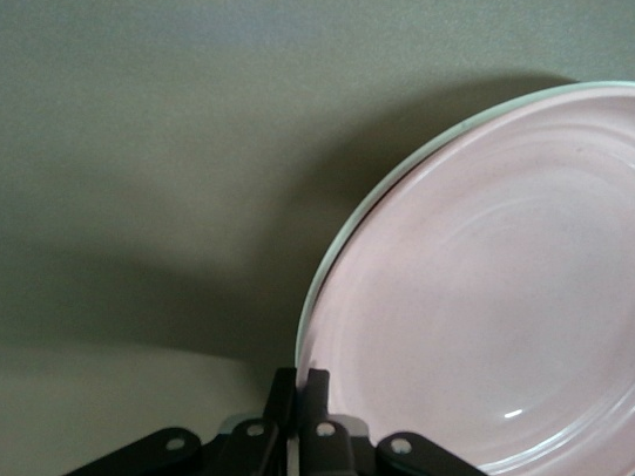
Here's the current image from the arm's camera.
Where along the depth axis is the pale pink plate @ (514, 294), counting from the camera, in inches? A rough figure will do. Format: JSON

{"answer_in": 7}

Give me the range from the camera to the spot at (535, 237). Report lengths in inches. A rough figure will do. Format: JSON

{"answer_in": 7}

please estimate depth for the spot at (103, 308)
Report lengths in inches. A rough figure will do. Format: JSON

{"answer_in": 7}

